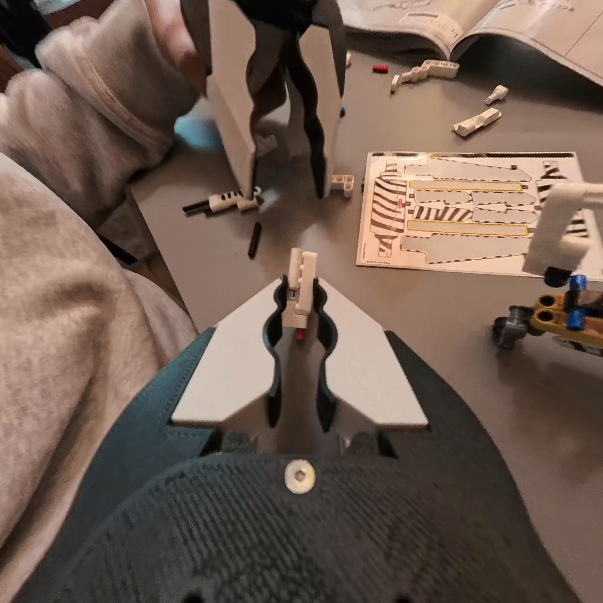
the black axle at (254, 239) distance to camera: 20 cm
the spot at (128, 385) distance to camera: 16 cm
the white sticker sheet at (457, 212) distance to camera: 18 cm
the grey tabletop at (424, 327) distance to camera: 16 cm
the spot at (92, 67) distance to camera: 20 cm
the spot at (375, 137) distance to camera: 22 cm
